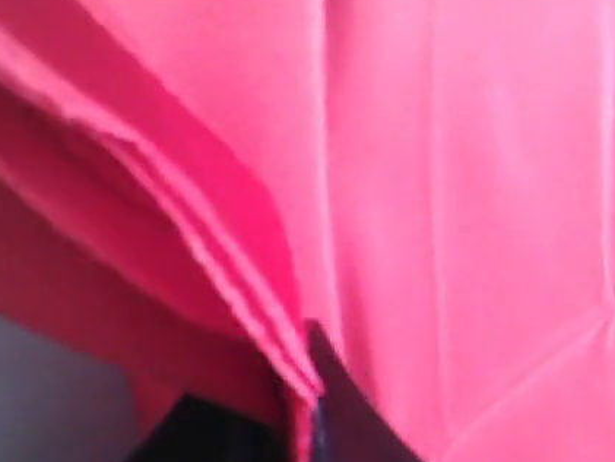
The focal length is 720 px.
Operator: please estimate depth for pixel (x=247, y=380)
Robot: Roughly 9.9 centimeters
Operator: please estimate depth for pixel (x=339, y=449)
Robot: Roughly 8.1 centimeters
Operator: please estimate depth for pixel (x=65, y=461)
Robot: Roughly 17.8 centimeters
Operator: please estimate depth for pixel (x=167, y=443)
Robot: Roughly 8.0 centimeters
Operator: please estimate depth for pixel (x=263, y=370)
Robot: Roughly 10.4 centimeters
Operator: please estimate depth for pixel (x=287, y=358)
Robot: Roughly 10.3 centimeters
